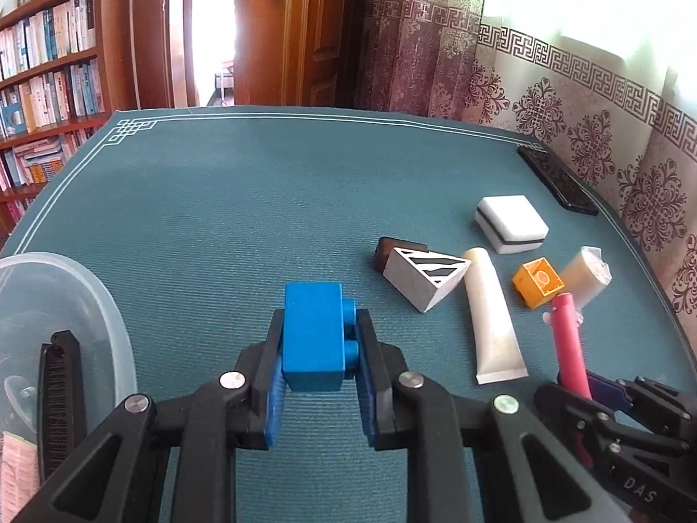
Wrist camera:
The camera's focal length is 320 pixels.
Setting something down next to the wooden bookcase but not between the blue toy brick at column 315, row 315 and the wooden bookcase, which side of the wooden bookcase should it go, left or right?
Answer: left
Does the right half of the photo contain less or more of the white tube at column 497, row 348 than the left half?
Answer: more
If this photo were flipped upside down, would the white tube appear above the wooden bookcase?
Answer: yes
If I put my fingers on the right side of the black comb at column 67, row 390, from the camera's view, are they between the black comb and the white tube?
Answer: yes
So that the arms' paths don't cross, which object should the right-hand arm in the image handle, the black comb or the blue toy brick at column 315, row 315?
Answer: the blue toy brick
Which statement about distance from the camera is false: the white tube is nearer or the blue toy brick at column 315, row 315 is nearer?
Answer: the white tube is nearer
